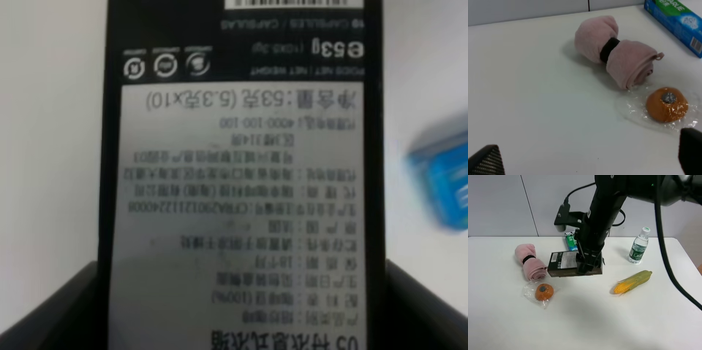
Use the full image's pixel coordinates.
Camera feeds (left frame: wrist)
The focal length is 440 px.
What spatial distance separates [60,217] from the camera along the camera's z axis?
1.075 feet

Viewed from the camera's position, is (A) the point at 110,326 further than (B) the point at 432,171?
No

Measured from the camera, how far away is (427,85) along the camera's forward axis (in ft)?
1.06

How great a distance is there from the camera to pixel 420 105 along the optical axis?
12.74 inches

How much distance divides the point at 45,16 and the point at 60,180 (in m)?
0.12

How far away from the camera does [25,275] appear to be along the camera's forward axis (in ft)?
1.09

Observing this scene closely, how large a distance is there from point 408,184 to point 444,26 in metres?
0.11

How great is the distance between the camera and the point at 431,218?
0.33m

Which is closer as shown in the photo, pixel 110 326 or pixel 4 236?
pixel 110 326

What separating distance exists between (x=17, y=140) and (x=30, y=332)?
0.27 m

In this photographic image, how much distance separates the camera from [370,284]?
98 millimetres

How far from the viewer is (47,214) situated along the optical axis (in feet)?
1.07

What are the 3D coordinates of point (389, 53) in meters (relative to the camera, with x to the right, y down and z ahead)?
(0.109, -0.087, 0.320)

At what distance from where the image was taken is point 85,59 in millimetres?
316

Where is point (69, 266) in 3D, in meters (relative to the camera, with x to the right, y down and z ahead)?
(-0.123, 0.068, 0.332)

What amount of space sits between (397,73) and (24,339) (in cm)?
30.3

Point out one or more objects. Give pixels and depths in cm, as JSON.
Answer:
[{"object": "blue-green toothpaste box", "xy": [442, 178], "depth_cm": 29.7}]

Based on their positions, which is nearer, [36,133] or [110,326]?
[110,326]
